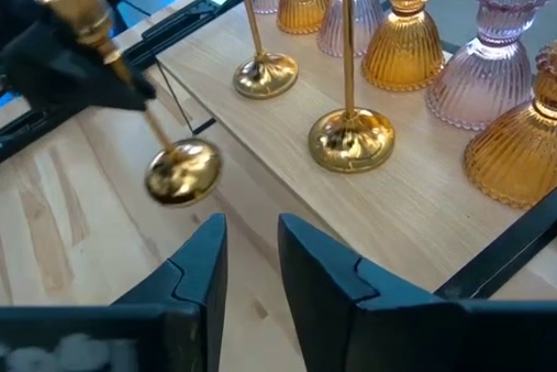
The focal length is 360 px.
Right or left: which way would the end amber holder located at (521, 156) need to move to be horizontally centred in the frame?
Left
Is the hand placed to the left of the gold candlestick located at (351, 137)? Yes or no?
Yes
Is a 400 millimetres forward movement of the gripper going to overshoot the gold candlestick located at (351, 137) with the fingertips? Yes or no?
Yes
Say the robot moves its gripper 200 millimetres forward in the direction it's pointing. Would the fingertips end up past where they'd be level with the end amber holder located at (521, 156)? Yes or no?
Yes
